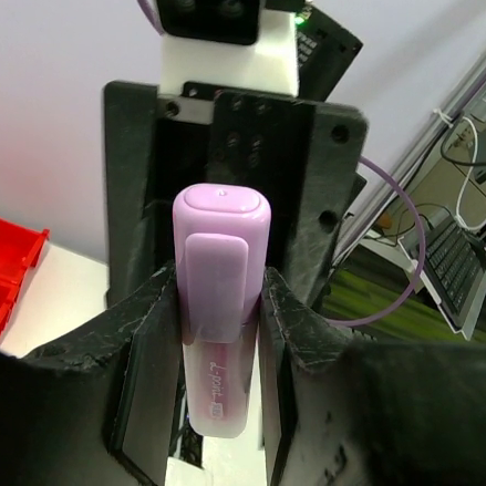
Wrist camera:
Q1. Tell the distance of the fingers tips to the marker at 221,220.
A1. I'd put it at 0.051 meters.

